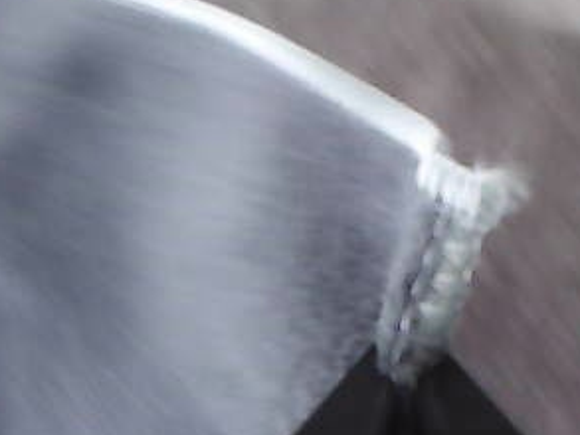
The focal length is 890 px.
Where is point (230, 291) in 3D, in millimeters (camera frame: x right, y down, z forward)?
(-15, 19, 242)

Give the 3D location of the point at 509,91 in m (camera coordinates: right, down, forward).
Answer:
(0.045, -0.026, 0.181)

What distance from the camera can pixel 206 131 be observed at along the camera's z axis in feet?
0.850

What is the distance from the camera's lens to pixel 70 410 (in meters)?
0.301

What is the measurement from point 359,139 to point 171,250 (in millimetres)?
80

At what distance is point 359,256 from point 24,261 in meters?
0.173

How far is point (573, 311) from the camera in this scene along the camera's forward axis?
0.163m

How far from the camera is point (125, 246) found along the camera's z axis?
28.6 centimetres

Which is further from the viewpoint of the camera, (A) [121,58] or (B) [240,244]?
(A) [121,58]

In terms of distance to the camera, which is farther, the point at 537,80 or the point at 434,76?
the point at 434,76

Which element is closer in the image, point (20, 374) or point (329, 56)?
point (329, 56)

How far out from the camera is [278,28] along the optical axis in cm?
24.6

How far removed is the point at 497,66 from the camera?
18.4 centimetres

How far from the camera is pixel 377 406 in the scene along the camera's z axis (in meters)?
0.104

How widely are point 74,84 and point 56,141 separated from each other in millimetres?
22

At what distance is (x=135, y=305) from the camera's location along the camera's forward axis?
0.913ft

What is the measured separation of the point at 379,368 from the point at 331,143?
0.109 m

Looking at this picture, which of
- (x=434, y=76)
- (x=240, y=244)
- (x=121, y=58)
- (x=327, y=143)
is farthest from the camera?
(x=121, y=58)

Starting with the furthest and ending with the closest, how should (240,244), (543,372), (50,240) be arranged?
(50,240) → (240,244) → (543,372)

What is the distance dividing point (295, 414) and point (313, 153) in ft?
0.206

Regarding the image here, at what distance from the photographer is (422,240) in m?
0.110

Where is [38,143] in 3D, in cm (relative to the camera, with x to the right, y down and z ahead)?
(-9.0, -2.7, 33.9)
